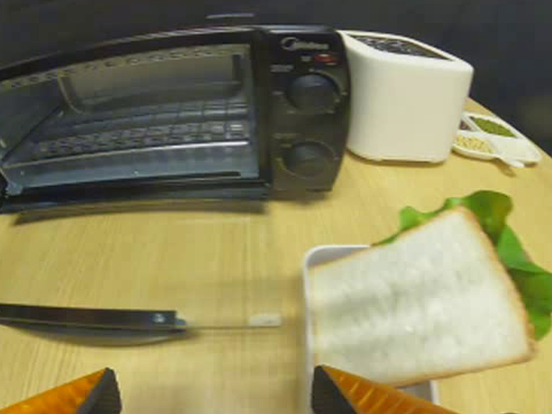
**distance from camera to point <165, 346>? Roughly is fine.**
~231 mm

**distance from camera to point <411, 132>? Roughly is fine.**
~372 mm

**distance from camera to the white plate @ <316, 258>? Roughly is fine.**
~250 mm

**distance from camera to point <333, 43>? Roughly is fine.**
~229 mm

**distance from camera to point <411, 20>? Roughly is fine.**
~647 mm

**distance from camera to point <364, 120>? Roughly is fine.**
~376 mm

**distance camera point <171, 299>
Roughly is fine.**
~262 mm

